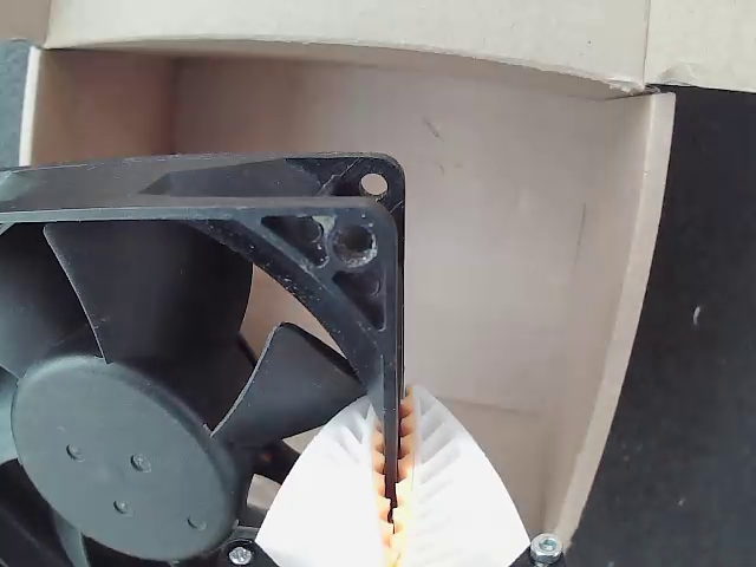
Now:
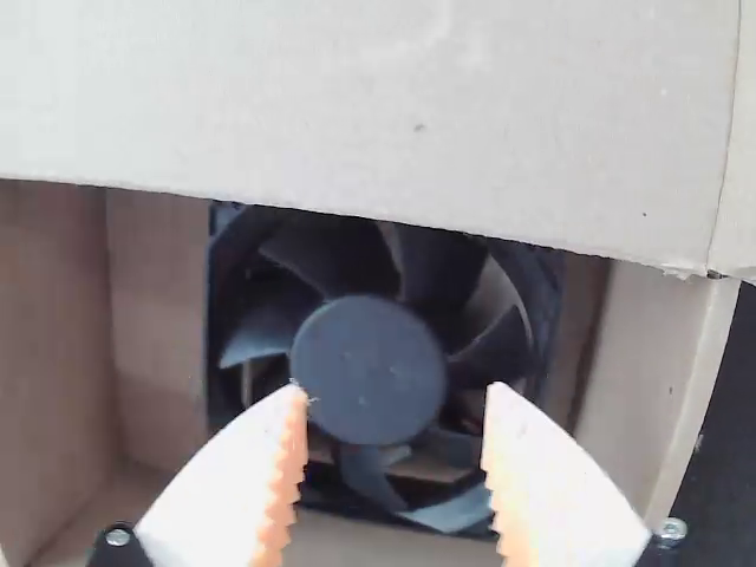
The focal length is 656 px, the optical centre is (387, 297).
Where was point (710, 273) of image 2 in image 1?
[647, 88]
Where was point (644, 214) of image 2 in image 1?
[589, 42]
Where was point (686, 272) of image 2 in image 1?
[628, 85]
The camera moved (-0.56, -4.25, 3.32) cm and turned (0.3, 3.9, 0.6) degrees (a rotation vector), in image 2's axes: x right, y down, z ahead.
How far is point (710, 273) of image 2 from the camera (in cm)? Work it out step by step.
Match in image 1: (647, 88)
Lens distortion: too large to triangulate
Depth ≈ 9.8 cm
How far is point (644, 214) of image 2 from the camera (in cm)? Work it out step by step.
Match in image 1: (589, 42)
Lens distortion: too large to triangulate
Depth ≈ 9.6 cm
